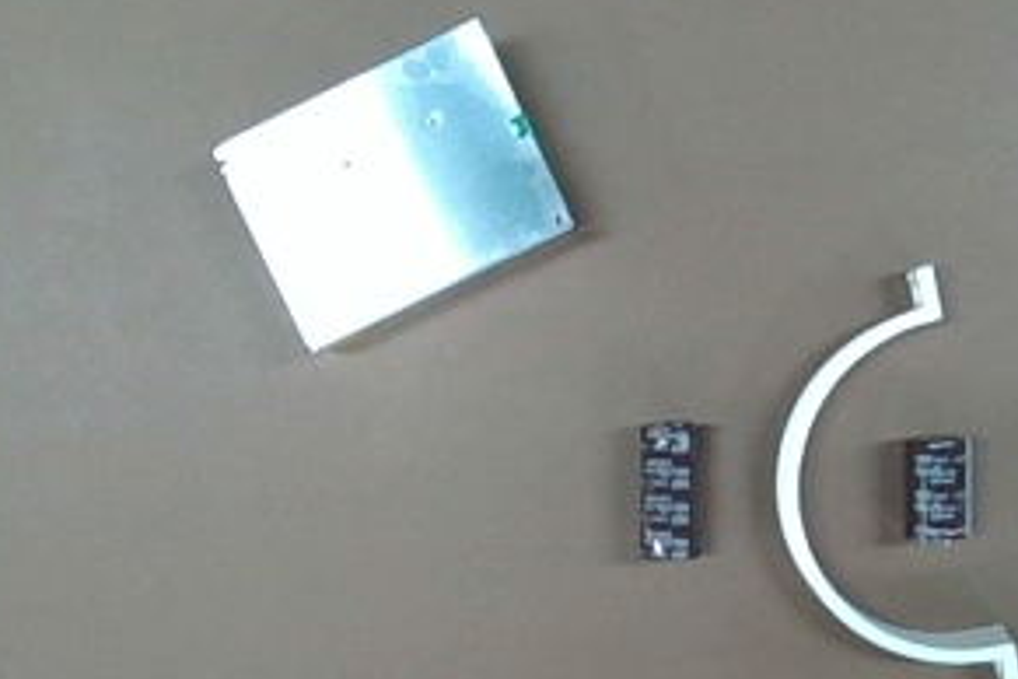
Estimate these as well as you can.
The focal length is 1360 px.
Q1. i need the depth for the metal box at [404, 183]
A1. I'd estimate 59.5 cm.

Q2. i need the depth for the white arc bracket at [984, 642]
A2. I'd estimate 63.2 cm.

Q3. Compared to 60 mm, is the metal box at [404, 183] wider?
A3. yes

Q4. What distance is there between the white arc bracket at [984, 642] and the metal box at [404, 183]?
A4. Best guess: 33.8 cm.

